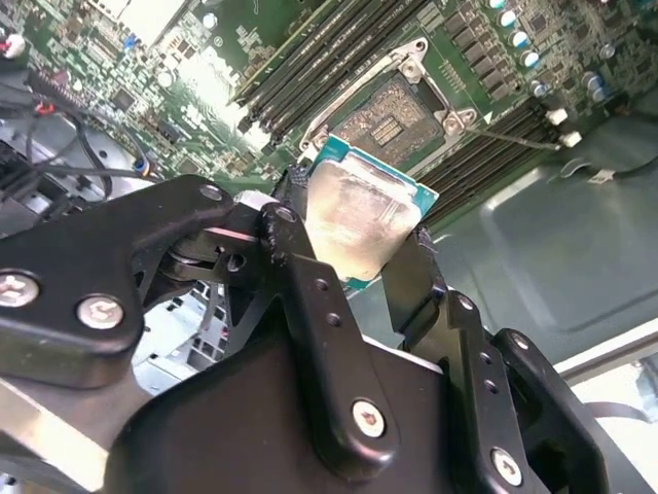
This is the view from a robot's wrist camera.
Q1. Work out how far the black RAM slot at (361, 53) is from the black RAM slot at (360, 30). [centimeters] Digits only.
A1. 1.2

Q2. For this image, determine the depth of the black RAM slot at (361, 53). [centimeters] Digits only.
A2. 24.3

